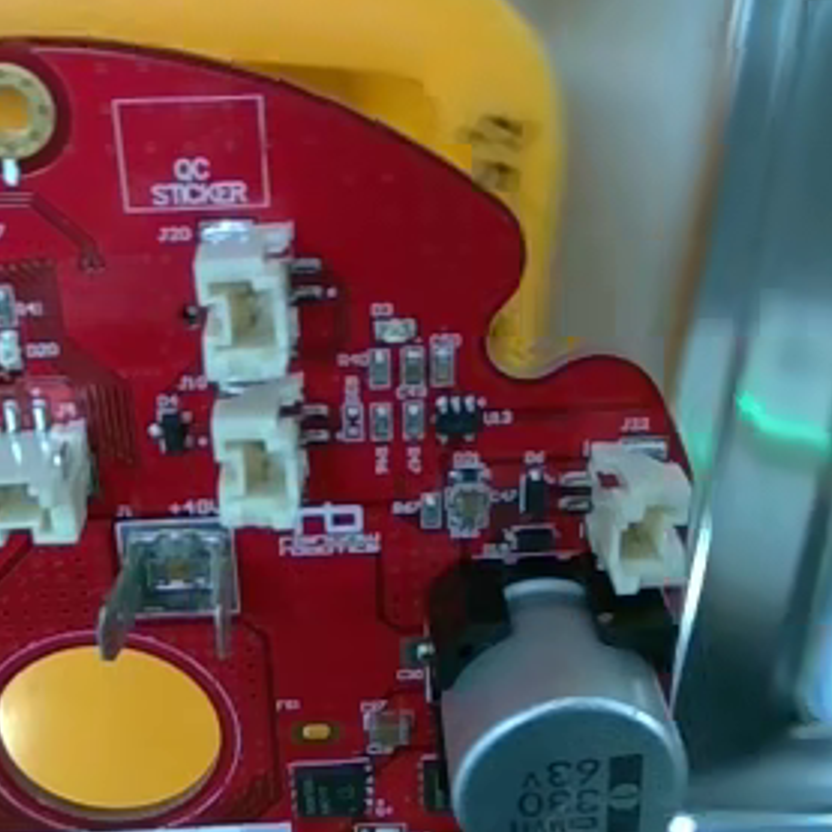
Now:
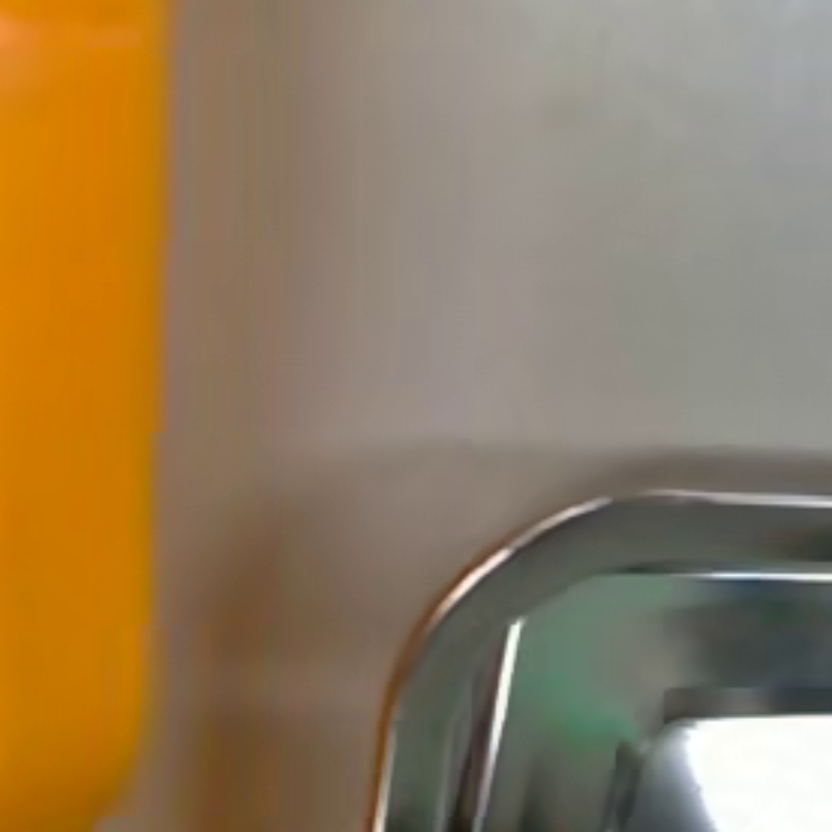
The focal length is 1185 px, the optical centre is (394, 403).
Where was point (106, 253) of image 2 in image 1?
out of view
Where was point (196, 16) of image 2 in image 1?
out of view
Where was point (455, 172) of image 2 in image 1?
out of view
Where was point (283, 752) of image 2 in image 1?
[600, 130]
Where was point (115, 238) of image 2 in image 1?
out of view
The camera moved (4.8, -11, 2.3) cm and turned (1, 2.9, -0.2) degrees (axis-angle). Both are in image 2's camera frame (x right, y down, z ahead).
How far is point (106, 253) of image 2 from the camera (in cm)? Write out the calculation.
Same point in image 1: out of view, so can't triangulate
Depth: about 10.4 cm
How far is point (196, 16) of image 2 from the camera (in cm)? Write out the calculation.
Same point in image 1: out of view, so can't triangulate
Depth: about 16.4 cm
